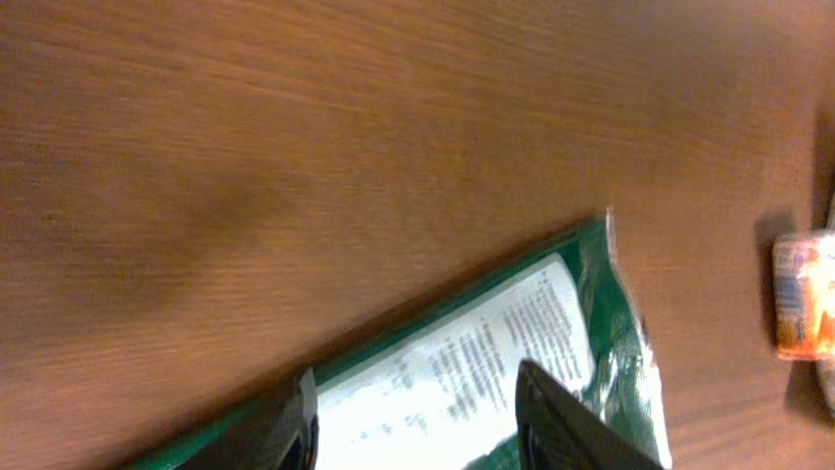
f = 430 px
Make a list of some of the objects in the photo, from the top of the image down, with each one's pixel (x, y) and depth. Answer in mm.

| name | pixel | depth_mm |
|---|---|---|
| orange and white object | [804, 264] | 260 |
| green plastic packet | [436, 392] | 138 |

